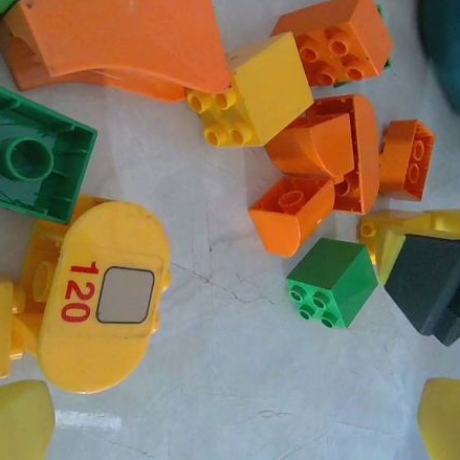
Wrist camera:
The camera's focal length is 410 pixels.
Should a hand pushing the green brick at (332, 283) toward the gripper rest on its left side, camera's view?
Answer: No
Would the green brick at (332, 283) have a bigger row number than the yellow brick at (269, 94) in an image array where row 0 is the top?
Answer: Yes
